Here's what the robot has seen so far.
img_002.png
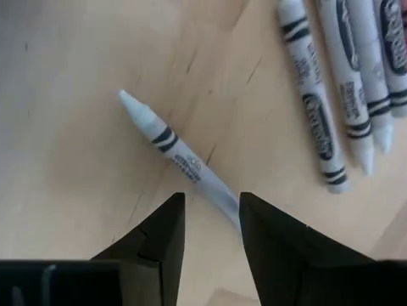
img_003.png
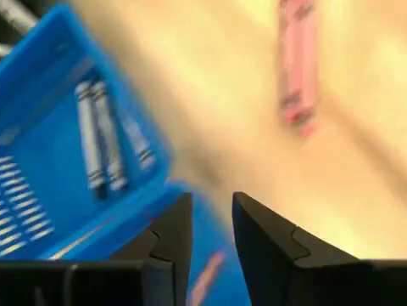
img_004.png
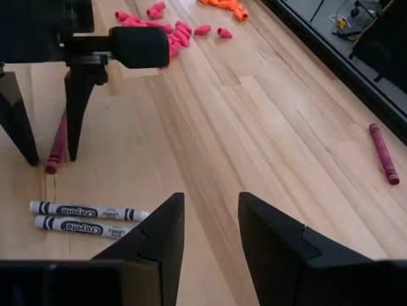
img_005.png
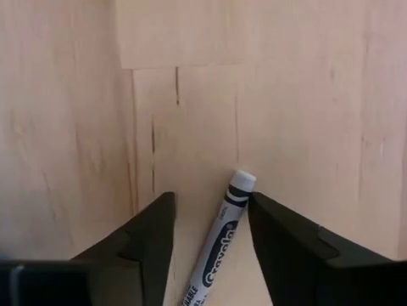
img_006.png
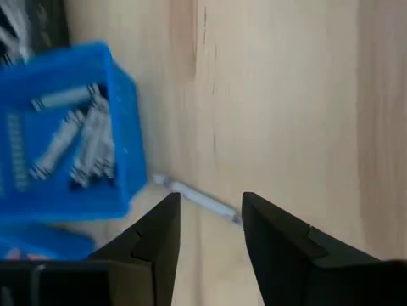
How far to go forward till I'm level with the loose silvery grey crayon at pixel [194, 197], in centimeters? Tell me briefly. Close to 9.8 centimeters.
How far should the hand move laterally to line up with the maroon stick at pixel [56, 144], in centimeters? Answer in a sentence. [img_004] It's 12.5 centimeters to the left.
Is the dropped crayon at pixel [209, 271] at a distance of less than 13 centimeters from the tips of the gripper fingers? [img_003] Yes.
